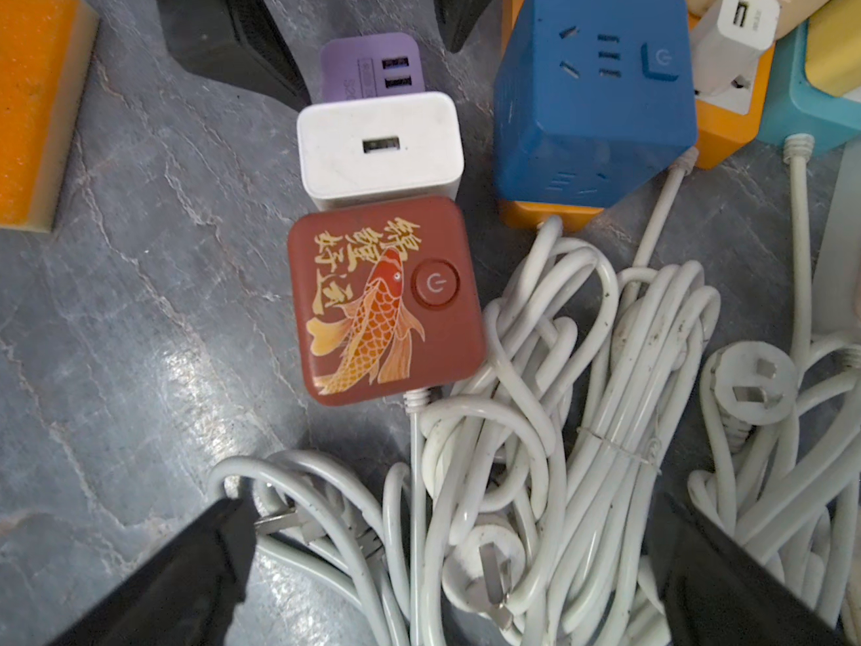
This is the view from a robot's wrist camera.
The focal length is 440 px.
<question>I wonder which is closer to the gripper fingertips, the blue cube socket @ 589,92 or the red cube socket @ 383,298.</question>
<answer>The red cube socket.</answer>
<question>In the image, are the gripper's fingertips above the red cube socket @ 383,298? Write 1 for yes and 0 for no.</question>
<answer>0.</answer>
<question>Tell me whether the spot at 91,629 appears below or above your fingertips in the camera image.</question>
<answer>Below.</answer>
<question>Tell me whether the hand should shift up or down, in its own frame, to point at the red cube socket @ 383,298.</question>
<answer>Up.</answer>
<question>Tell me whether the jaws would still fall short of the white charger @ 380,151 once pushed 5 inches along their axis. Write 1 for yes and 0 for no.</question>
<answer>0</answer>
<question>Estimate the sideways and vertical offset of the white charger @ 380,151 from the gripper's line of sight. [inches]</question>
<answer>0.9 inches left and 2.3 inches up.</answer>
